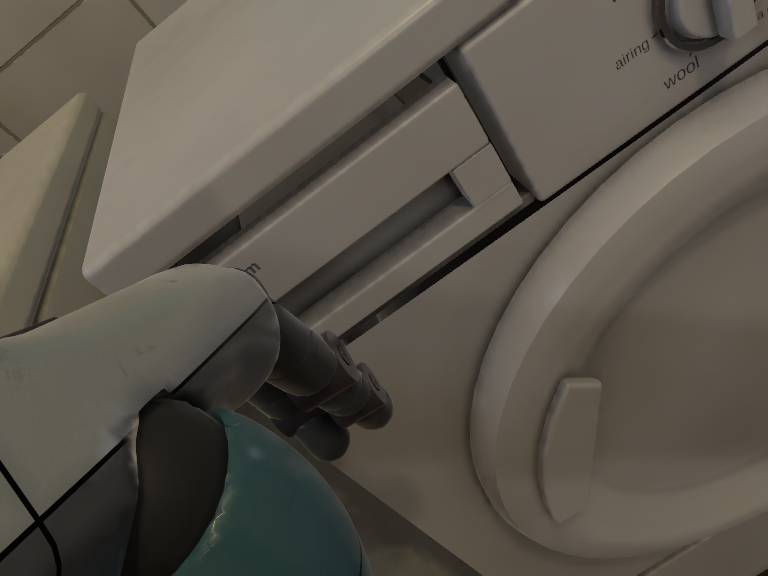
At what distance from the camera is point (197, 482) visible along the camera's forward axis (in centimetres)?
8.9

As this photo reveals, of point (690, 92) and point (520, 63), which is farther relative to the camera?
point (690, 92)

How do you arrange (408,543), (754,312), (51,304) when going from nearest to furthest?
(51,304)
(754,312)
(408,543)

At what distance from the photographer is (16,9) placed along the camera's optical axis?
74.7 centimetres

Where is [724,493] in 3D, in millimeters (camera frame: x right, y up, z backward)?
(323, -195, -563)

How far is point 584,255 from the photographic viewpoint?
0.338 meters

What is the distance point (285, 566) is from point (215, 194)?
222mm

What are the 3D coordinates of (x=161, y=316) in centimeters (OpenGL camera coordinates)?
(-4.1, -0.5, -10.9)

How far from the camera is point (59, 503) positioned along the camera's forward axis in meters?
0.072

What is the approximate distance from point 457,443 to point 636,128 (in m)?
0.249

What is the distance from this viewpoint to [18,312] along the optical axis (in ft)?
1.126

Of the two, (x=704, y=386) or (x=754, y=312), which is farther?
(x=704, y=386)

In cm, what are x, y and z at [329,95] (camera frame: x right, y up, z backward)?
(-2.5, 8.9, -27.5)

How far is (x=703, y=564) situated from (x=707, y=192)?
0.558 m

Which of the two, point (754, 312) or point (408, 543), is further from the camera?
point (408, 543)

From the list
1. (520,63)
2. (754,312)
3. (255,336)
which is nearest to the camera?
(255,336)

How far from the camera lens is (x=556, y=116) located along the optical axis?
12.29 inches

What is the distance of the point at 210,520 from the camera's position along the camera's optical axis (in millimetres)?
90

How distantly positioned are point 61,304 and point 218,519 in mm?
347

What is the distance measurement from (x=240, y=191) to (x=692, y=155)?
0.239 m

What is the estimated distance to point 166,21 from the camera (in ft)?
2.215

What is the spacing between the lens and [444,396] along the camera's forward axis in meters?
0.410

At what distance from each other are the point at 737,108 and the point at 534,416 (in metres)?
0.214
